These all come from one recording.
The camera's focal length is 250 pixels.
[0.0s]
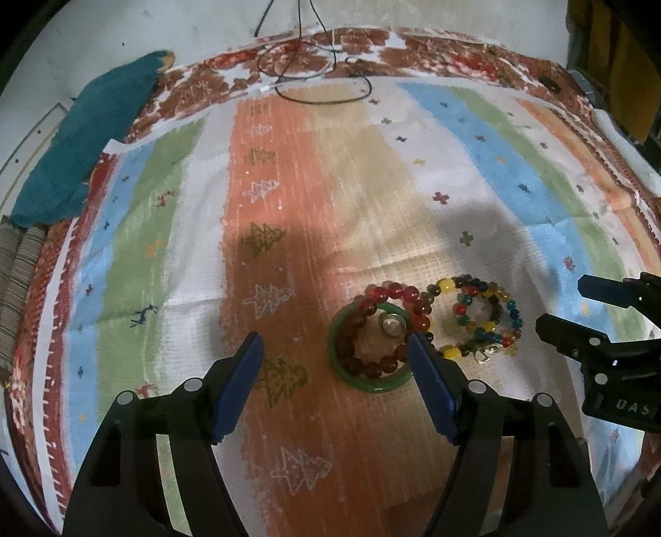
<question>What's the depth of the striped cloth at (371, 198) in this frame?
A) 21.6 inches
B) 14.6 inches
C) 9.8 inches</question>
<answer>C)</answer>
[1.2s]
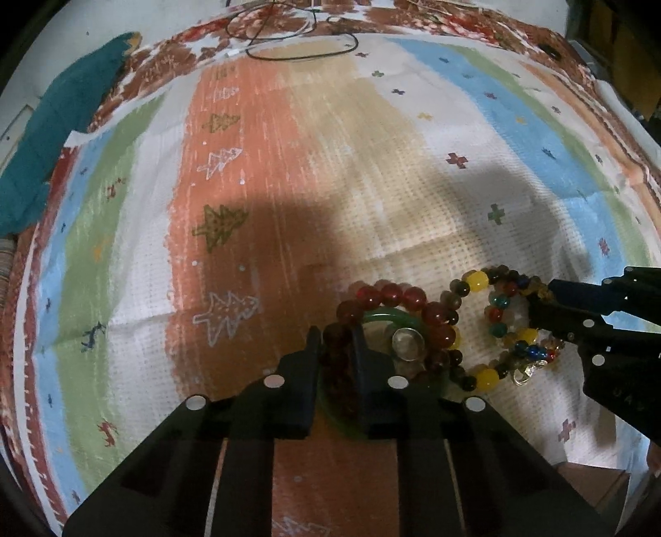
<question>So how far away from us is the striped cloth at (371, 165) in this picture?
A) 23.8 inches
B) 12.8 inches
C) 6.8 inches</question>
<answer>C)</answer>
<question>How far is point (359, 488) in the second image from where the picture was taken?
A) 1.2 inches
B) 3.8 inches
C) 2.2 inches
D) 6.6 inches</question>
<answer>B)</answer>
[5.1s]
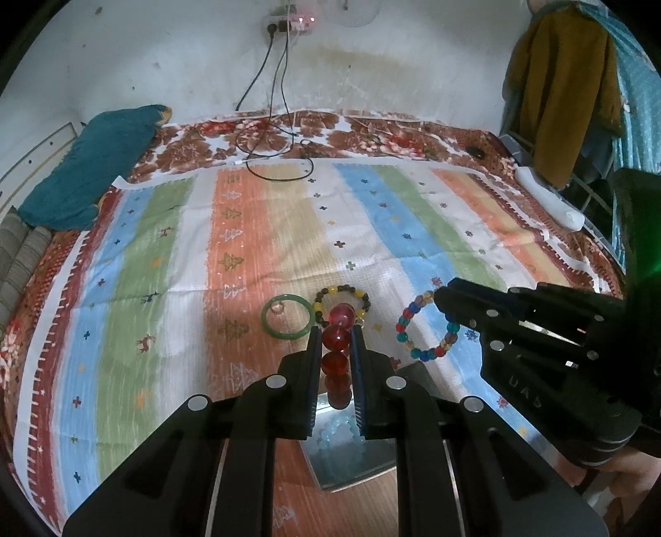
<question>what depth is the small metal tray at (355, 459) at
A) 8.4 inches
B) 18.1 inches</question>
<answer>A)</answer>
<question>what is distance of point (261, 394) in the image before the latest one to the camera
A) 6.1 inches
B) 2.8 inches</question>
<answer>B)</answer>
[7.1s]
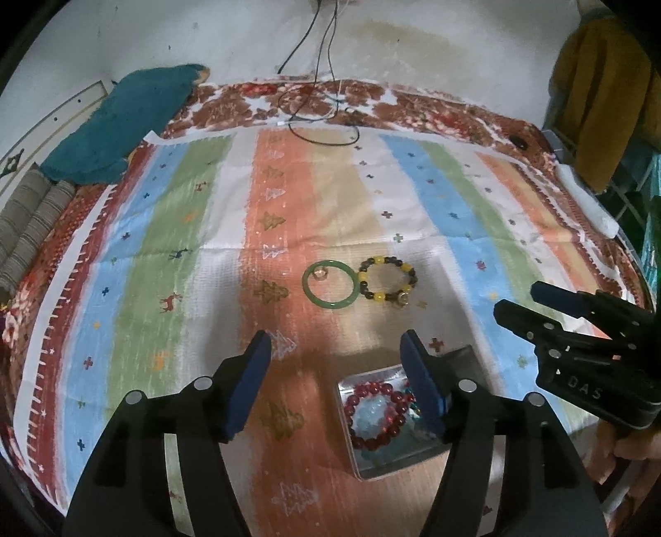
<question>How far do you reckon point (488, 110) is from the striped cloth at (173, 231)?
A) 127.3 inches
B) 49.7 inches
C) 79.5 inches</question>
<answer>B)</answer>
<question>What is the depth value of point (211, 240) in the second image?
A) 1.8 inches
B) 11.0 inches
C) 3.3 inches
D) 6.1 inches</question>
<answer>D)</answer>
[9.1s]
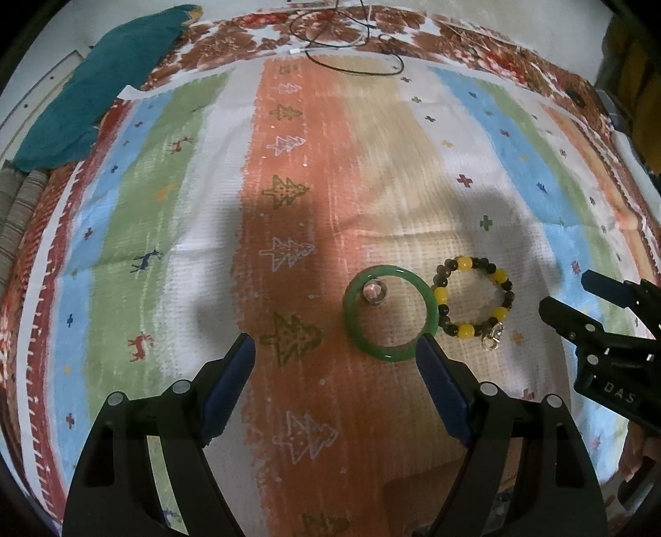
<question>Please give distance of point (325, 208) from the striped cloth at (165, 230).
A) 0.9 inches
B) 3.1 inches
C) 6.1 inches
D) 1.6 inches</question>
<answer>C)</answer>
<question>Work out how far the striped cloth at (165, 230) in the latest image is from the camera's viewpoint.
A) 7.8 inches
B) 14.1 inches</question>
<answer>A)</answer>
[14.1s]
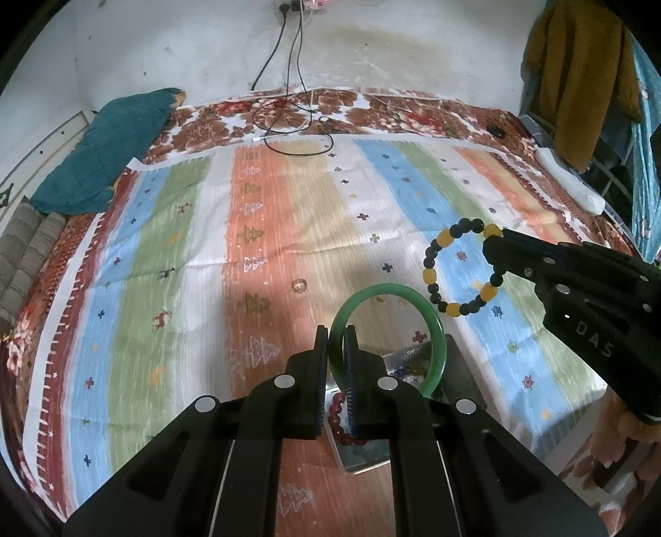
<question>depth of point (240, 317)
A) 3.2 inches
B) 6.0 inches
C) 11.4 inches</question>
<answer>C)</answer>
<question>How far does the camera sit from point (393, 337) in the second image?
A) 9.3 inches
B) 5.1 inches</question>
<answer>B)</answer>
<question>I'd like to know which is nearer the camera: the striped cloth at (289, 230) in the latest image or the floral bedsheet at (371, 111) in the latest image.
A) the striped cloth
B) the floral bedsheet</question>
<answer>A)</answer>
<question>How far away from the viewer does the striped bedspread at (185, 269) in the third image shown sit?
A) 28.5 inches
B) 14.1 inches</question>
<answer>B)</answer>
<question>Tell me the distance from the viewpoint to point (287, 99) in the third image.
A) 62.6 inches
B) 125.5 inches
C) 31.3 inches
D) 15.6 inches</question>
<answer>C)</answer>
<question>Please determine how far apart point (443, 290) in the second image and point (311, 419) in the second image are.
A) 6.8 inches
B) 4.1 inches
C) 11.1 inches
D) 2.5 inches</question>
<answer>B)</answer>
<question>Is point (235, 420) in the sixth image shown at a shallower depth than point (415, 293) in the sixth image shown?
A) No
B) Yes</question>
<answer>B)</answer>
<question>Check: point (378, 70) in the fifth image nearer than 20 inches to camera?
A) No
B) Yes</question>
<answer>B)</answer>
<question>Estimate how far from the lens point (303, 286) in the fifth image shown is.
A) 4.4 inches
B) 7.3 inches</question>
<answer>B)</answer>
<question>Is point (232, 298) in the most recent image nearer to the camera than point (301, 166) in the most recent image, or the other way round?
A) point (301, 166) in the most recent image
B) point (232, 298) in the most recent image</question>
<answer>B)</answer>
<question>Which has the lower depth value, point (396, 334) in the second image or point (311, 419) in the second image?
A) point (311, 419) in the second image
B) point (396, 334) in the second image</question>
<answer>A)</answer>
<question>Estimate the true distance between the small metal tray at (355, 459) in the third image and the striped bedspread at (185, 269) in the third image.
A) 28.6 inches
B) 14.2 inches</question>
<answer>B)</answer>
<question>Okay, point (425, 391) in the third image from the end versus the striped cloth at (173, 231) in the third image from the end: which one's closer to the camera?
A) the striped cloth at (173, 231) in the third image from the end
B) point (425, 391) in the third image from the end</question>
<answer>B)</answer>
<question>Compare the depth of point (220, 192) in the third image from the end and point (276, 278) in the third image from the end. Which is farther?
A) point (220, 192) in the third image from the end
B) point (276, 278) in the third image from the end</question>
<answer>A)</answer>
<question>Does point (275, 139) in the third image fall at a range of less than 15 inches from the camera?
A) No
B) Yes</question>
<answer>A)</answer>
